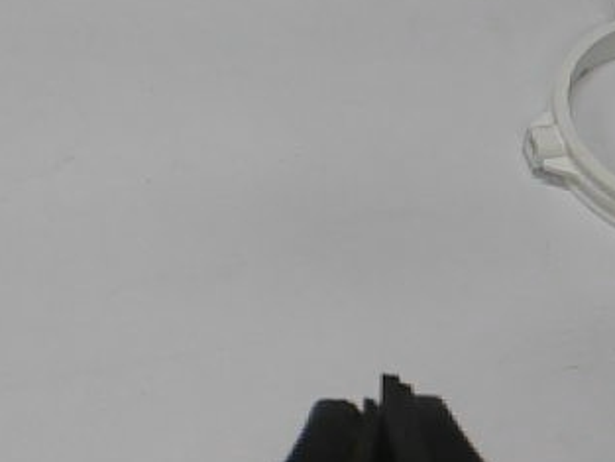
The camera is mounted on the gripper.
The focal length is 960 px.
The picture puts point 223,170 at a depth of 16.4 inches.
The picture puts point 260,413 at a depth of 13.8 inches.
The picture puts point 105,451 at a depth of 13.5 inches.
The picture puts point 401,370 at a depth of 14.2 inches.
The picture puts point 283,136 at a depth of 16.8 inches.
